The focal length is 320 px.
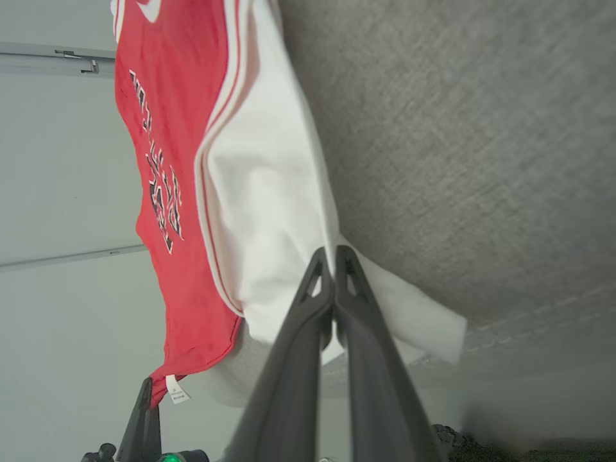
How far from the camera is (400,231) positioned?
0.093 meters

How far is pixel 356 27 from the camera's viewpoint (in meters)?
0.075

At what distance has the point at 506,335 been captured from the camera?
8.7cm

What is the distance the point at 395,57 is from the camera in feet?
0.231

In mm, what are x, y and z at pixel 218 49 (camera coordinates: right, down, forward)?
(-33, -67, 116)

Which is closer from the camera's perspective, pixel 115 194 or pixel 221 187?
pixel 221 187

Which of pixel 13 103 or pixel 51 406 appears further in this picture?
pixel 51 406

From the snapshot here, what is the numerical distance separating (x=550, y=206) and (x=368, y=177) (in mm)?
44

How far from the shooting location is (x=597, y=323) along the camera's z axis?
0.223 feet

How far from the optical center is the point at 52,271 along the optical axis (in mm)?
1355

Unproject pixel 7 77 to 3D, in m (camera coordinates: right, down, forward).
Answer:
(-0.654, -0.334, 0.684)

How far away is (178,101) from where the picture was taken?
169mm

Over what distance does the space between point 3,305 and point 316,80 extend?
1.743 m

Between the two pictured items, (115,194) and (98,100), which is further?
(115,194)

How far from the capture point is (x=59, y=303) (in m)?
1.363

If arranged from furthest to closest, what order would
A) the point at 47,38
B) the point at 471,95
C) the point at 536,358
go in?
the point at 47,38
the point at 536,358
the point at 471,95

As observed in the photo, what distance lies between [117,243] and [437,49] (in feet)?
5.344

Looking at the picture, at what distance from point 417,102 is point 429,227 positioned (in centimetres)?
3.2

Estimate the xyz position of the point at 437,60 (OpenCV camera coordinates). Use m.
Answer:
(0.027, -0.035, 0.064)

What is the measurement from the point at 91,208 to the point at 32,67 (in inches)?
23.35

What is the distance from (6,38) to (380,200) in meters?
0.897

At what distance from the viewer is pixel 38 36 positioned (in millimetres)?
635

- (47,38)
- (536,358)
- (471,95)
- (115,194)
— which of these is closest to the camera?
(471,95)
